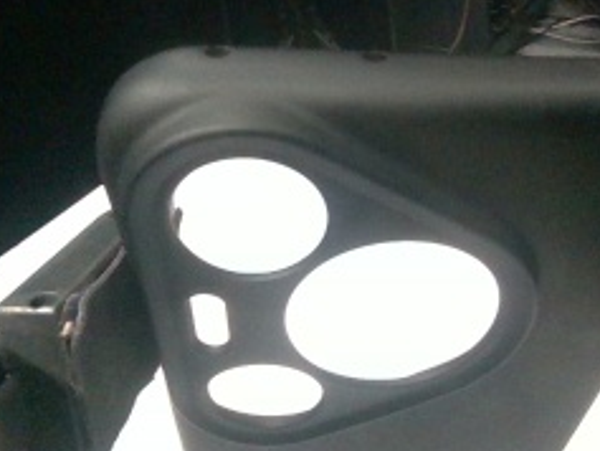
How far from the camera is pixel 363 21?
150.5cm

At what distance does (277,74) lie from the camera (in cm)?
6.1

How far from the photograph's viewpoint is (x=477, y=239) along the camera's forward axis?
0.067m

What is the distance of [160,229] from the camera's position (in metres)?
0.069

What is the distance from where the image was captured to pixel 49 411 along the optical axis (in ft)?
0.241

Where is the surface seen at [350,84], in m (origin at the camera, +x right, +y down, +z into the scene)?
(0.006, -0.016, 0.060)

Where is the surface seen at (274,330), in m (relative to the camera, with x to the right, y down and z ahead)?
(-0.003, 0.015, 0.079)

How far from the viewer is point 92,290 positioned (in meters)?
0.073

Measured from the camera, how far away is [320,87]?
0.198 feet

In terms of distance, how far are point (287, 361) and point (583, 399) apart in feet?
0.157

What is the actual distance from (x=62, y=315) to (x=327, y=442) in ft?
0.148

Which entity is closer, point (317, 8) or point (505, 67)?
point (505, 67)

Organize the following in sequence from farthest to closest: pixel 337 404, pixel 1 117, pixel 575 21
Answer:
pixel 575 21, pixel 1 117, pixel 337 404

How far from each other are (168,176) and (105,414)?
36mm

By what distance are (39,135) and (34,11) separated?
0.761 feet

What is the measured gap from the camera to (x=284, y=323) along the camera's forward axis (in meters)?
0.078

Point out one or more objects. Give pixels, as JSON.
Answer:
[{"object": "phone case", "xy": [436, 274]}]

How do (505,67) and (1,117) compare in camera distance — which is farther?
(1,117)
